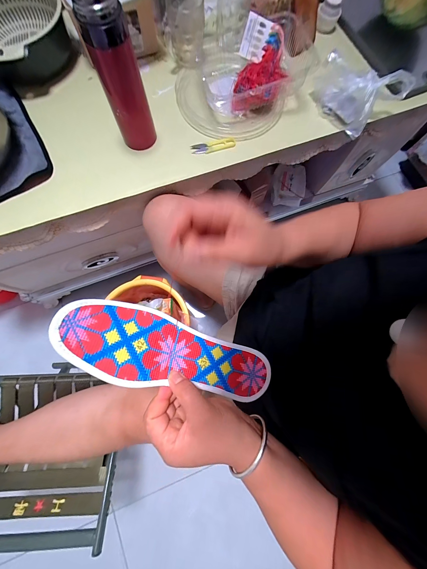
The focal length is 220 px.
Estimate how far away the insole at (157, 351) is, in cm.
24.6
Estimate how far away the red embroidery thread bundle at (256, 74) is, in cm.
44.8
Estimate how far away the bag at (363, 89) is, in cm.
46.2
